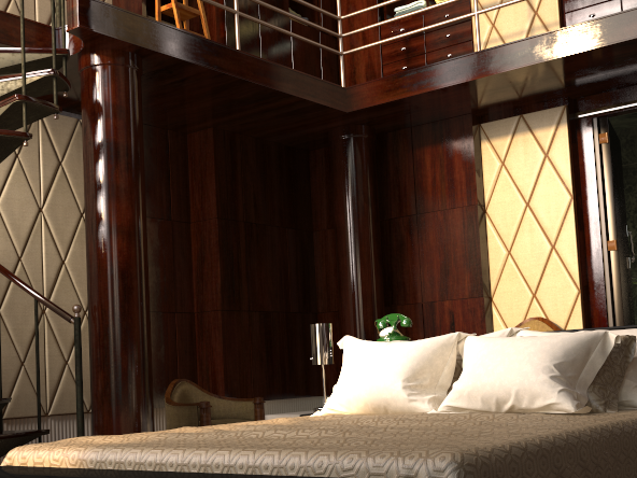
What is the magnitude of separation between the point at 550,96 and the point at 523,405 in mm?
3579

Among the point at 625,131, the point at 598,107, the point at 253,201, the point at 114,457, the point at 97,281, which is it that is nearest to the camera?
the point at 114,457

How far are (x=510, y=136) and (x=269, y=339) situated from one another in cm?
210

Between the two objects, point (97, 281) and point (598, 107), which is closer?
point (97, 281)

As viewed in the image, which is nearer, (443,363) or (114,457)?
(114,457)

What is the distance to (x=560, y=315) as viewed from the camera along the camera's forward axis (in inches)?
237

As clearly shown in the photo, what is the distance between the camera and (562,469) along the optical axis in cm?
215

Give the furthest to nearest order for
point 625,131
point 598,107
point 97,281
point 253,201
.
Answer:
point 625,131
point 253,201
point 598,107
point 97,281

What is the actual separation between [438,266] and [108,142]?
2620mm

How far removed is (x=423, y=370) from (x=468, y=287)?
3118 millimetres

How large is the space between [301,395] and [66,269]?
81.3 inches

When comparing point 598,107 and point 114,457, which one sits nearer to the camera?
point 114,457

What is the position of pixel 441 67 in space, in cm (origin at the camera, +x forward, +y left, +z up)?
(583, -73, 102)

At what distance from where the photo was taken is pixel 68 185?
221 inches

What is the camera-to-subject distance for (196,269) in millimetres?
6346

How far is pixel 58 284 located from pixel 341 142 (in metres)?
2.19

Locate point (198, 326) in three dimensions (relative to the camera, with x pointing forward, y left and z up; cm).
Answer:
(629, 80, -58)

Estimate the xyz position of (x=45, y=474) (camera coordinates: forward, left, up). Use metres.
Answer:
(2.30, 0.67, -0.58)

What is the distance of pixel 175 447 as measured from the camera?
2.30 meters

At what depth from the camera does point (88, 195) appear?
186 inches

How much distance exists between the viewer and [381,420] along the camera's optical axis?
277 centimetres

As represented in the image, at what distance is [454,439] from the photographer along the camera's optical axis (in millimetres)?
2127

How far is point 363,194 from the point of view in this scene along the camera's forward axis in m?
6.49
